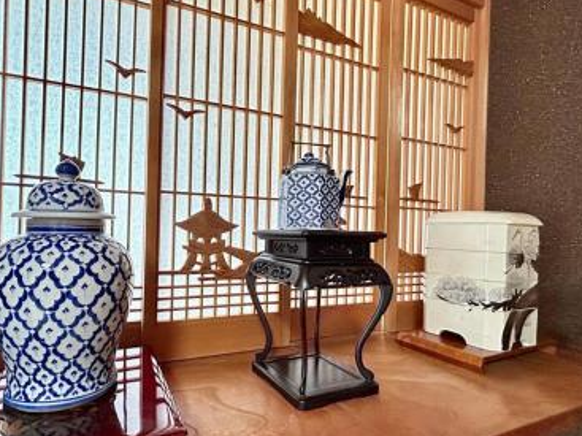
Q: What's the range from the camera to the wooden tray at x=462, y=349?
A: ~37.6 in
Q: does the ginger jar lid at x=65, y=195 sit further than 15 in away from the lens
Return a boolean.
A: True
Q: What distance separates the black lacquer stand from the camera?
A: ~29.3 in
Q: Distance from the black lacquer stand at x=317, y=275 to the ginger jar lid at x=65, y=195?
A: ~15.7 in
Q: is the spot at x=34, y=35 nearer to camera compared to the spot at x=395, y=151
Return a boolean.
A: True
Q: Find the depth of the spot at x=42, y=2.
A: ~32.4 in
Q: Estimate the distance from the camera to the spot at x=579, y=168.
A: ~43.6 in
